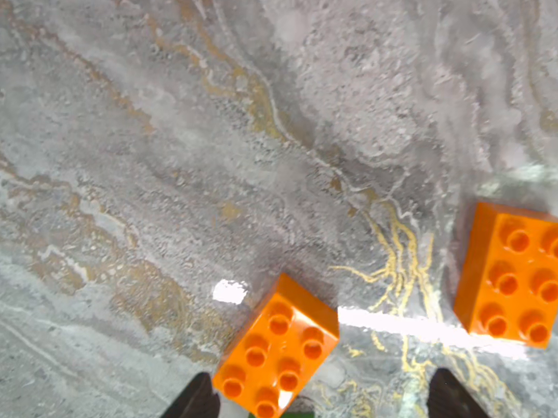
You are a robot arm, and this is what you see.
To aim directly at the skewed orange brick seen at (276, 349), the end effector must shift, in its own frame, down.
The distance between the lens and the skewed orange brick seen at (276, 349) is 5.5 inches.
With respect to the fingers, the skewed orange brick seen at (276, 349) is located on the left.
